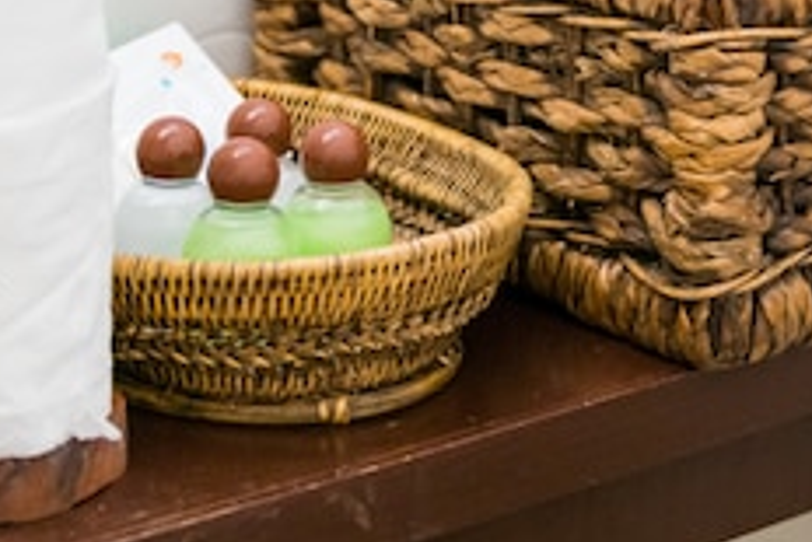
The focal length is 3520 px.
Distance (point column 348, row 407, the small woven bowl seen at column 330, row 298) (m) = 0.042
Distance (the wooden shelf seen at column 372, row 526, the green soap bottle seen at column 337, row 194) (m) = 0.107
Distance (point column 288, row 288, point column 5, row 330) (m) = 0.094
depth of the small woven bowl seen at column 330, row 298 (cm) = 101.1
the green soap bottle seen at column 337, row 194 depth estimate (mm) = 1056
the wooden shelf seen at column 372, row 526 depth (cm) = 100.5
